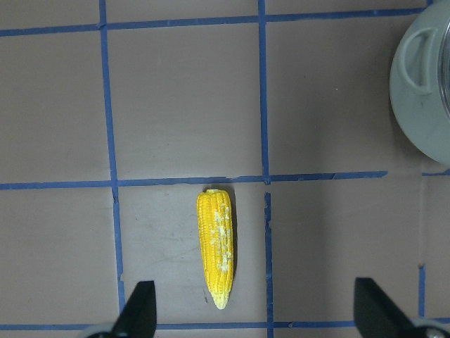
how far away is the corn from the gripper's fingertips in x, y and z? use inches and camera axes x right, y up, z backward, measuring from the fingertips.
[-1.3, 0.4, -12.3]
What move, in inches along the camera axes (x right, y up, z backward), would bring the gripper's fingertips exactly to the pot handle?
[8.2, 5.9, -8.2]
